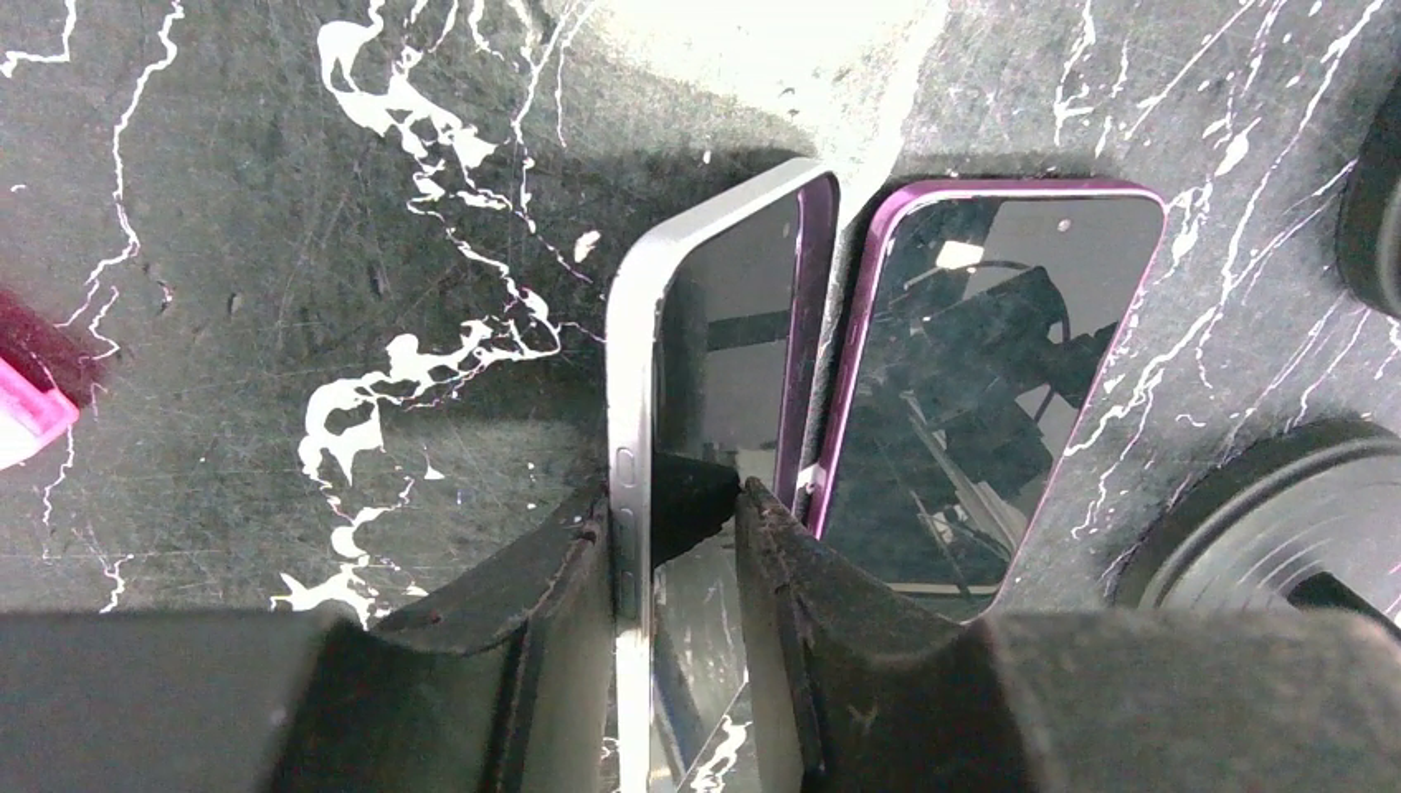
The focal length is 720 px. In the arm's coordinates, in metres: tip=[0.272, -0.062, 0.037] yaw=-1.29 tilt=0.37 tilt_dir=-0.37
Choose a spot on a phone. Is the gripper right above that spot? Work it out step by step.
Phone: at (1005, 263)
Where the gripper would land: (676, 488)
Offset right in the image ≈ 0.078 m
Offset up in the image ≈ 0.037 m
Image right, in the arm's axes = (cos(yaw), sin(yaw)) = (cos(-1.29), sin(-1.29)) = (0.277, -0.961)
Image up, in the arm's axes = (-sin(yaw), cos(yaw)) = (0.961, 0.277)
Move = offset right * image right + offset up * image up = 0.078 * (0.277, -0.961) + 0.037 * (0.961, 0.277) = (0.057, -0.065) m
New position = tip + move = (0.272, -0.062) + (0.057, -0.065) = (0.329, -0.127) m
Length of the move = sqrt(0.057^2 + (-0.065)^2) = 0.086 m
Lined up (within 0.02 m)? 0.086 >= 0.02, so no
